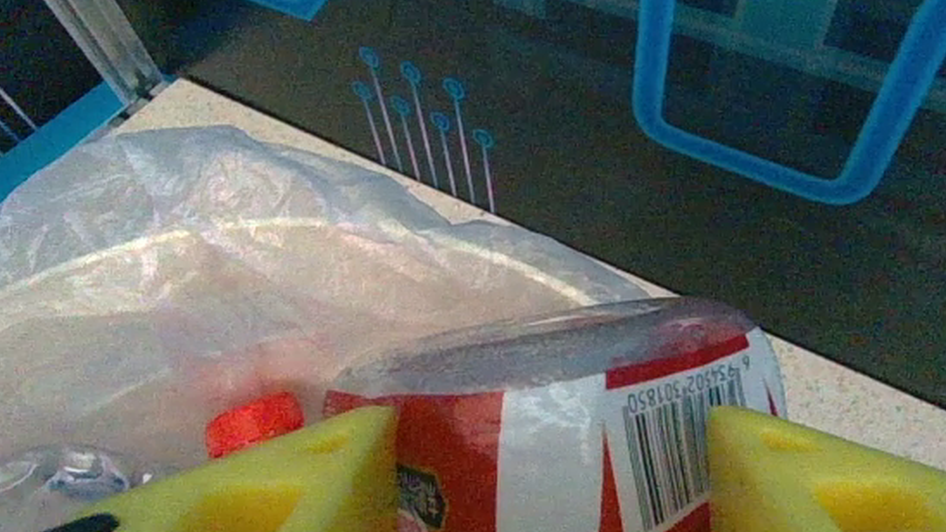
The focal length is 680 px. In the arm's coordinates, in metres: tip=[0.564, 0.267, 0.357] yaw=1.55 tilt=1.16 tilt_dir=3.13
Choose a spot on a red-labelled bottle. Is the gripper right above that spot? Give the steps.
Red-labelled bottle: at (556, 401)
Where the gripper would land: (551, 442)
Gap right in the picture ≈ 0.001 m
Gap up in the picture ≈ 0.000 m
Picture right, in the arm's axes = (cos(yaw), sin(yaw)) = (cos(1.55), sin(1.55)) = (0.021, 1.000)
Picture up, in the arm's axes = (-sin(yaw), cos(yaw)) = (-1.000, 0.021)
Move = gap right × picture right + gap up × picture up = 0.001 × (0.021, 1.000) + 0.000 × (-1.000, 0.021) = (0.000, 0.001) m
Target = tip + move = (0.564, 0.267) + (0.000, 0.001) = (0.564, 0.268) m
Length of the move = √(0.000² + 0.001²) = 0.001 m
Lined up (within 0.02 m)? 0.001 < 0.02, so yes
